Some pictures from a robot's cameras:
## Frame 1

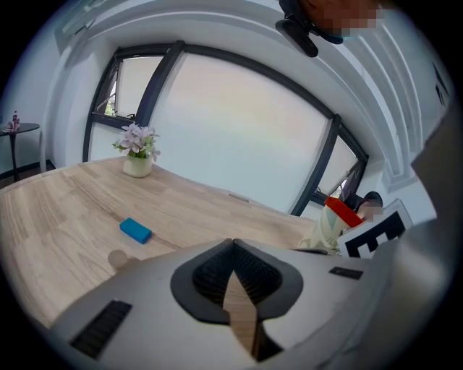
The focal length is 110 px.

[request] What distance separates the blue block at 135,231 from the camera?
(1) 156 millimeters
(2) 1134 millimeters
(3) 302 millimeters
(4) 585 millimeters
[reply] (1)
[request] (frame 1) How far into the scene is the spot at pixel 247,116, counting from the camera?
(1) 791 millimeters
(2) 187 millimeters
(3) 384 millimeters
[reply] (1)
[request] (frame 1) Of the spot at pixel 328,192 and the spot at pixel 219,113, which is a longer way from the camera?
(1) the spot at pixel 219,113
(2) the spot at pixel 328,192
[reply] (2)
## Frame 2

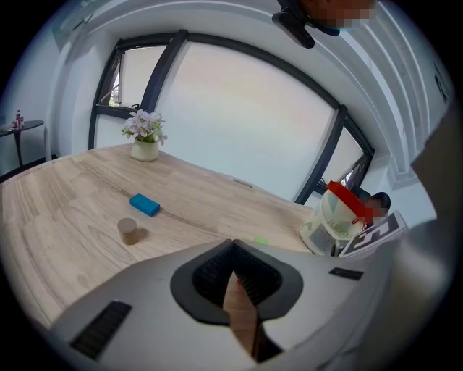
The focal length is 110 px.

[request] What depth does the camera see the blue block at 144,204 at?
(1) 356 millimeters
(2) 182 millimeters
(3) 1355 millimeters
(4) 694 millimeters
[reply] (2)
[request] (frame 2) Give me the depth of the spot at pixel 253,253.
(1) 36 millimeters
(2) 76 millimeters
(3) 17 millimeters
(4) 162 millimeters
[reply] (2)
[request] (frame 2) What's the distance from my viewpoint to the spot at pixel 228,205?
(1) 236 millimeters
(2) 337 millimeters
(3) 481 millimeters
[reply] (2)
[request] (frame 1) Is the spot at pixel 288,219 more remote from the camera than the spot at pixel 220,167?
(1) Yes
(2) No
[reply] (2)
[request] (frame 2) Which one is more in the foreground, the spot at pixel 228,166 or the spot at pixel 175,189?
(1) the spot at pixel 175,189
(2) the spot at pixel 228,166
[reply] (1)
